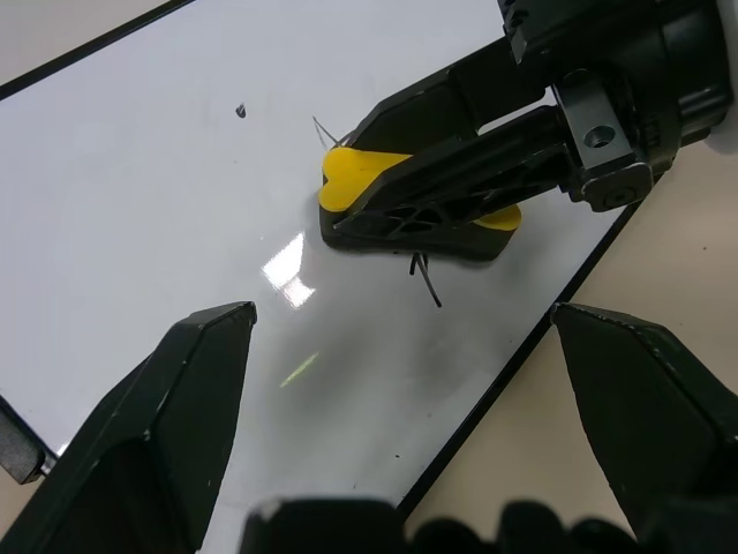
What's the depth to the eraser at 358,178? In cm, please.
15.7 cm
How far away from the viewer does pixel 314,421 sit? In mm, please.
149 mm
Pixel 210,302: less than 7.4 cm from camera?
no
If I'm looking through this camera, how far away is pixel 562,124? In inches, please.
4.4 in
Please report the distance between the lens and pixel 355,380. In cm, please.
15.6 cm
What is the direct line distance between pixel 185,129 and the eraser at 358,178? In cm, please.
7.1 cm
